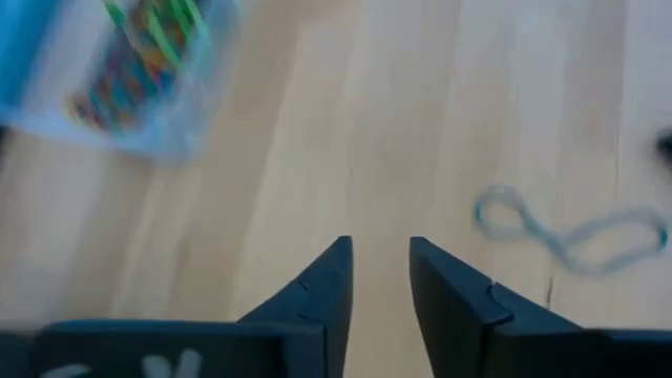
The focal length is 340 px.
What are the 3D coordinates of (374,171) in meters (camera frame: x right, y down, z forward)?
(0.029, -0.018, 0.282)

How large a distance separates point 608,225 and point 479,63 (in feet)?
0.55

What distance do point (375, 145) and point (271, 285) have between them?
14.1 cm

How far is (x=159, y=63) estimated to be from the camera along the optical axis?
0.27m

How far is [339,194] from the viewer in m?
0.28

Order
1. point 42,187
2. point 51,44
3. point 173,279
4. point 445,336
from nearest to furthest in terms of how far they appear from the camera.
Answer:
point 445,336, point 173,279, point 42,187, point 51,44

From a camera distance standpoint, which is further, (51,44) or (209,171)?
(51,44)

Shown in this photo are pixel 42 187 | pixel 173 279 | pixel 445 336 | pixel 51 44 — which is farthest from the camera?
pixel 51 44

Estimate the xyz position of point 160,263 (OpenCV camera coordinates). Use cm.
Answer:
(-14.5, 5.7, 27.4)

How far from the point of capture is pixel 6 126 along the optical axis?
1.006ft

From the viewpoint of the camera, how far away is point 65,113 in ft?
1.01

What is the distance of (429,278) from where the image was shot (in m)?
0.08

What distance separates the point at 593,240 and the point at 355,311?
19.3 centimetres

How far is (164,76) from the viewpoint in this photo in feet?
0.90

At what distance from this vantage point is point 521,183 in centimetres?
27.4

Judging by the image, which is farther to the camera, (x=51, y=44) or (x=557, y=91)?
(x=51, y=44)

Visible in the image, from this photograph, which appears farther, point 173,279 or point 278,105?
point 278,105

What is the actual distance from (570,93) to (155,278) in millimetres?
378

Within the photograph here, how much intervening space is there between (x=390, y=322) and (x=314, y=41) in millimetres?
251

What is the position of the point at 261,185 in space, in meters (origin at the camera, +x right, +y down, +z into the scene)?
(-0.064, -0.007, 0.284)

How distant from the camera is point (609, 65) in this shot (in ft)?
0.95

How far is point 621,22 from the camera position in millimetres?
299

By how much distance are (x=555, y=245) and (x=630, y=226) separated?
0.198 ft
